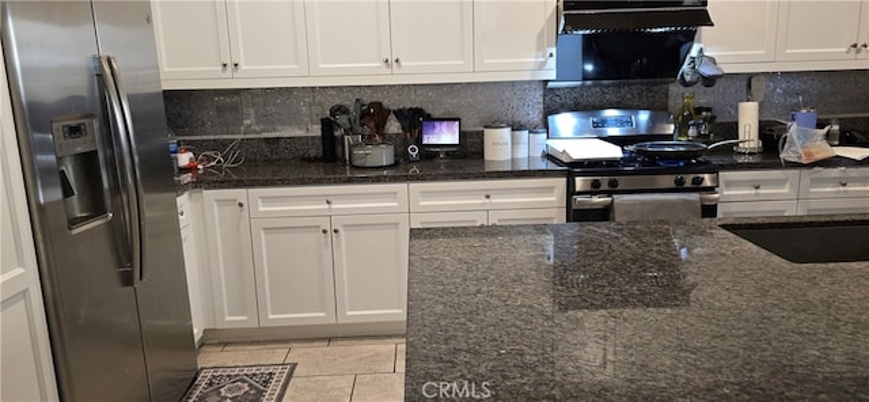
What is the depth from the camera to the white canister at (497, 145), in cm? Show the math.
Opposite edges: (497, 124), (497, 161)
Physical size parallel to the image plane ≈ 19.5 cm
Apparent size = 161 - 124 = 37 px
Focal length ≈ 620 px
Distance = focal length × physical size / apparent size = 620 × 19.5 / 37 = 326.8 cm
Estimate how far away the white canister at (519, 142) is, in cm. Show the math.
Opposite edges: (519, 129), (520, 158)
Physical size parallel to the image plane ≈ 15.9 cm
Apparent size = √((520 - 519)² + (158 - 129)²) = 29 px
Distance = focal length × physical size / apparent size = 620 × 15.9 / 29 = 339.9 cm
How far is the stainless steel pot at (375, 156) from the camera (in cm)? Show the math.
Opposite edges: (349, 156), (395, 154)
Physical size parallel to the image plane ≈ 23.3 cm
Apparent size = √((395 - 349)² + (156 - 154)²) = 46 px
Distance = focal length × physical size / apparent size = 620 × 23.3 / 46 = 314.0 cm
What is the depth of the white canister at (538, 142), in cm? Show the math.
Opposite edges: (537, 128), (537, 157)
Physical size parallel to the image plane ≈ 15.8 cm
Apparent size = 157 - 128 = 29 px
Distance = focal length × physical size / apparent size = 620 × 15.8 / 29 = 337.8 cm
